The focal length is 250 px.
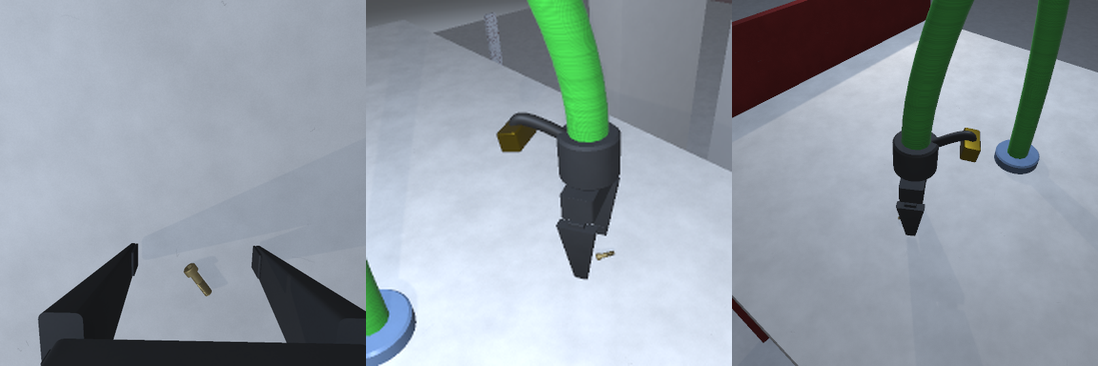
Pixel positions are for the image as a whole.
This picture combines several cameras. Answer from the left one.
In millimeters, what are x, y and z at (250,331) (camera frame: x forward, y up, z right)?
(178, -108, 49)

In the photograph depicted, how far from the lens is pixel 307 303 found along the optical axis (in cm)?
9.6

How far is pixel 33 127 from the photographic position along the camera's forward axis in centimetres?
15.4

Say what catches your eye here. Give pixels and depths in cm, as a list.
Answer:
- bolt (197, 278): 16.3 cm

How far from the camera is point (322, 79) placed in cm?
14.8

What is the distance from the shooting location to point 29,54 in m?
0.147

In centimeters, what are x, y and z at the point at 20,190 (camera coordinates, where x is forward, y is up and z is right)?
(16.1, -0.4, -10.7)

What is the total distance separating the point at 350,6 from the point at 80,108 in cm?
17.0

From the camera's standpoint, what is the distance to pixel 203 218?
16.4 centimetres

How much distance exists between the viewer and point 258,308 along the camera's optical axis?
175 millimetres

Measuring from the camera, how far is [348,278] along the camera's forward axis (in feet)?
0.560

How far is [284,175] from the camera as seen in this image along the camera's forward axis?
15.9cm
